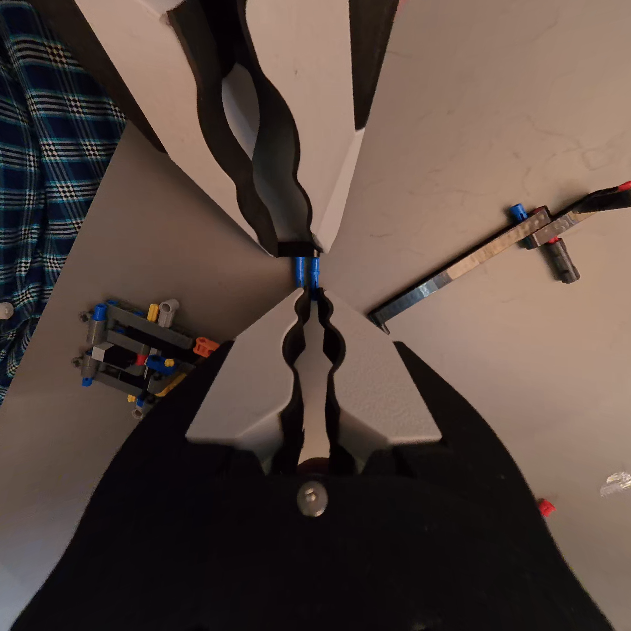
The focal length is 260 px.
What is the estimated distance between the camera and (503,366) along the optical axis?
159mm

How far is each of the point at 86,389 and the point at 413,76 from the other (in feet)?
0.87

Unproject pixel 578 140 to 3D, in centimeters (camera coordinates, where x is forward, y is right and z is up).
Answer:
(12.8, 12.8, 8.5)

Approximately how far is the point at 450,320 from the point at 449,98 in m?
0.11

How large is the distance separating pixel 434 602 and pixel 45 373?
24.4 cm

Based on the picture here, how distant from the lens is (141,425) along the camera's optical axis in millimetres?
66

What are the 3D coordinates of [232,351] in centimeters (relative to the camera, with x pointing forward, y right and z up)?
(8.9, -2.8, -1.2)

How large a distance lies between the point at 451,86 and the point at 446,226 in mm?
64

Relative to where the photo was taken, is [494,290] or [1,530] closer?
[494,290]

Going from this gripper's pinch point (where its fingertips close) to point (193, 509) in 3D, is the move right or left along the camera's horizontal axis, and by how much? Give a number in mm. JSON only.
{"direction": "left", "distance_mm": 23}

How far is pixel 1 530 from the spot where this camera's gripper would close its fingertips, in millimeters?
329

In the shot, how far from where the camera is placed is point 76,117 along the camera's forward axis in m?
0.14

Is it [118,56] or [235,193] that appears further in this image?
[235,193]

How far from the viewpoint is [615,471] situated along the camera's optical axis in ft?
0.56

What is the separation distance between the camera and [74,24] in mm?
70

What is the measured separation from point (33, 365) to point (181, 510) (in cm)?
21.0

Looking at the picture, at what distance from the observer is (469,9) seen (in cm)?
11.9

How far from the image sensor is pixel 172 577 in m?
0.04

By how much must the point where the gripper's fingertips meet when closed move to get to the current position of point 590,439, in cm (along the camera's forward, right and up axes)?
(1.5, 17.3, -9.3)

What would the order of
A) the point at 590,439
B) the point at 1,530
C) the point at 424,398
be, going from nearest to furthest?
the point at 424,398 < the point at 590,439 < the point at 1,530

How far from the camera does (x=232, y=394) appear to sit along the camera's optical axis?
7.5cm

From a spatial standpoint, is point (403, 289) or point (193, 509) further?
point (403, 289)

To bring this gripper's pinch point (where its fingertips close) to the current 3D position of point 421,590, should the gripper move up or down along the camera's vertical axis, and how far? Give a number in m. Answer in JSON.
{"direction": "down", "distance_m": 0.056}

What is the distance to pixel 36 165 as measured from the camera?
143 mm

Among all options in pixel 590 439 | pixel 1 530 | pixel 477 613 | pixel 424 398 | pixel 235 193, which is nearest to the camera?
pixel 477 613

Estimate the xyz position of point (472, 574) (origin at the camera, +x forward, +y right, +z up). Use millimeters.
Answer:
(41, 24, -40)

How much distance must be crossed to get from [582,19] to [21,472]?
1.416 feet
